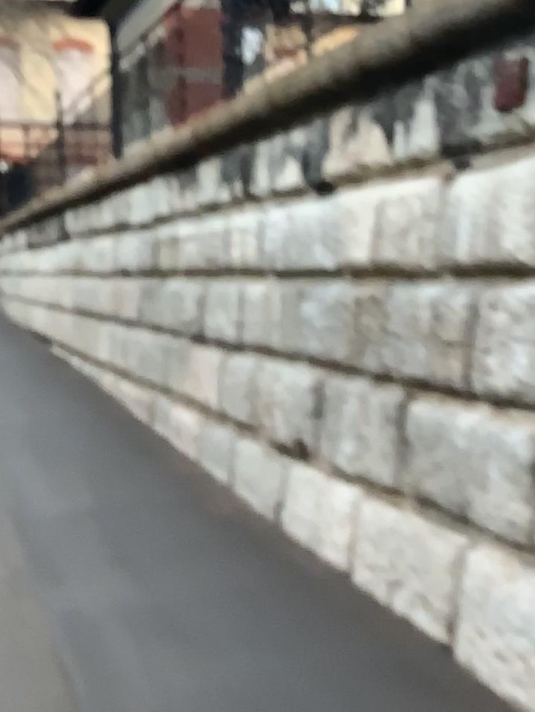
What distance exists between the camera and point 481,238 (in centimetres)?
449

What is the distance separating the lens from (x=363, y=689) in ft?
13.2

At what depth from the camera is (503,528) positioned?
418 centimetres

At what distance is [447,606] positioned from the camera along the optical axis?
14.8 feet

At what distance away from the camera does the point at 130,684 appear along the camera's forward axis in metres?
4.08

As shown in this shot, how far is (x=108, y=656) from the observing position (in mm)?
4368

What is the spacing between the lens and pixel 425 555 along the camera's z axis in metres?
4.79
